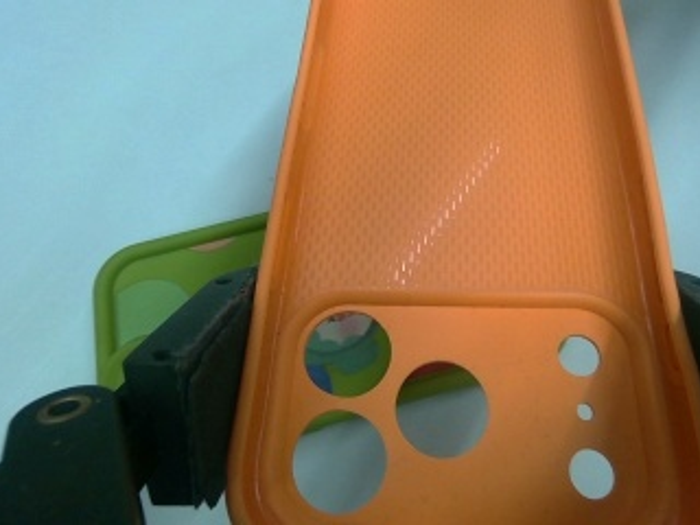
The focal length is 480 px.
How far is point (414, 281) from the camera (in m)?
0.084
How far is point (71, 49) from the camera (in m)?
0.209
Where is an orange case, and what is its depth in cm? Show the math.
Location: (467, 226)
Endpoints: (264, 260), (671, 262)
Apparent size = sqrt((671 - 264)^2 + (262 - 260)^2) = 407 px
Actual size ≈ 6.8 cm
Distance from the camera = focal length * actual size / apparent size = 480 * 6.8 / 407 = 8.0 cm
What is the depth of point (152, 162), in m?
0.188
